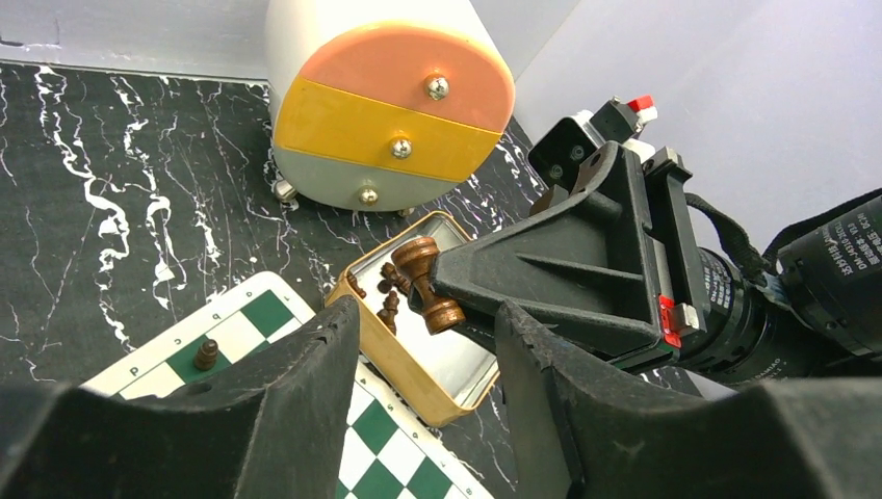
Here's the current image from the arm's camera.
Prompt: How far would the fingers have to move in a straight line to touch the tin tray at 400,366? Reply in plain English.
Response: 294mm in a straight line.

